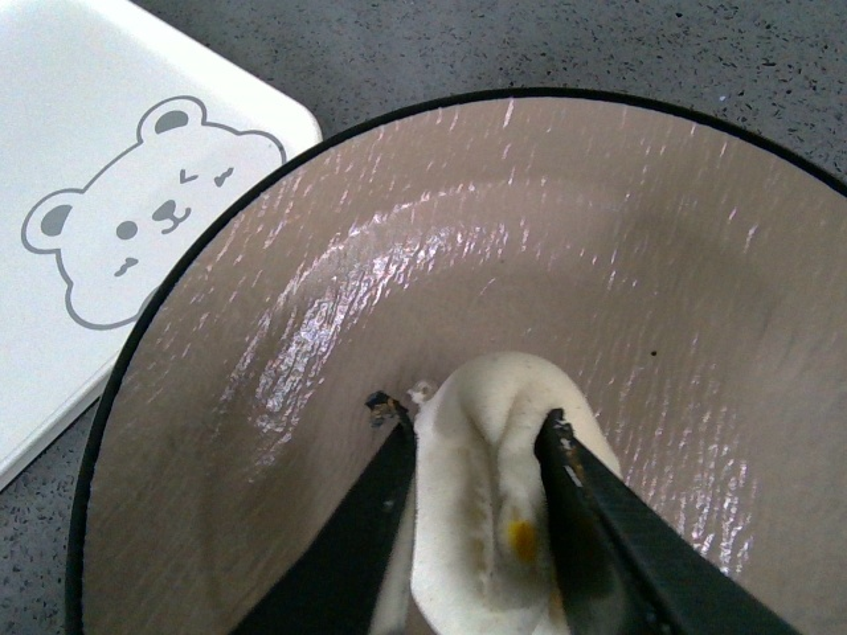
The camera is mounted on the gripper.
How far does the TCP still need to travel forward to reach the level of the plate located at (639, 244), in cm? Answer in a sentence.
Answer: To be level with the plate located at (639, 244), the gripper must still advance 7.7 cm.
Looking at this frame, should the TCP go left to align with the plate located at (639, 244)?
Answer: No
